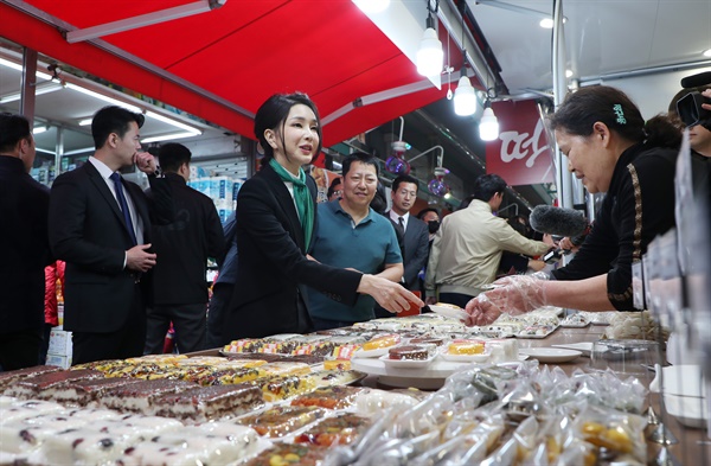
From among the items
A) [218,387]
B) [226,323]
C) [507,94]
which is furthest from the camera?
[507,94]

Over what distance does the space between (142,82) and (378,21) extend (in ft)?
5.34

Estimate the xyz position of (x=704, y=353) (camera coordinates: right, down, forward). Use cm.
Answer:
(34, 12, 52)

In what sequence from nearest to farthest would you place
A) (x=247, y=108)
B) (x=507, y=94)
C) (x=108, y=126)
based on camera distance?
(x=108, y=126) < (x=247, y=108) < (x=507, y=94)

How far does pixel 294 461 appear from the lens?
712mm

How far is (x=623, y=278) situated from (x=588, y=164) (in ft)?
1.69

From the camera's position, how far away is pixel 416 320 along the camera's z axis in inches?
102

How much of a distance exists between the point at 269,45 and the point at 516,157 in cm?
391

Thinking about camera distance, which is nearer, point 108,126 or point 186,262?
point 108,126

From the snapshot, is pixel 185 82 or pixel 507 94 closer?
pixel 185 82

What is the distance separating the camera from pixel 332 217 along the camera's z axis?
3096 mm

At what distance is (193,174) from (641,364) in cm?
456

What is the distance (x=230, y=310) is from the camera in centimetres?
216

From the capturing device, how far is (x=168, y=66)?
3564 mm

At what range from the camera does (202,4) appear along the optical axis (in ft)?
9.68

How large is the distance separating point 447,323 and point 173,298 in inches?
69.3

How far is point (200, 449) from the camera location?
0.74m

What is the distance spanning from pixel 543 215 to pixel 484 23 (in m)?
3.18

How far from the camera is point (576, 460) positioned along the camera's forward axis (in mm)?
617

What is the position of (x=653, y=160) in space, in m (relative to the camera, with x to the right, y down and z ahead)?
(0.89, -0.22, 1.62)

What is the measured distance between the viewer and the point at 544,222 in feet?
9.18

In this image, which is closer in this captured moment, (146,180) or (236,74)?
(236,74)

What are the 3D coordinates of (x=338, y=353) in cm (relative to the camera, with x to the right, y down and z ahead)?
(-5, 36, 163)
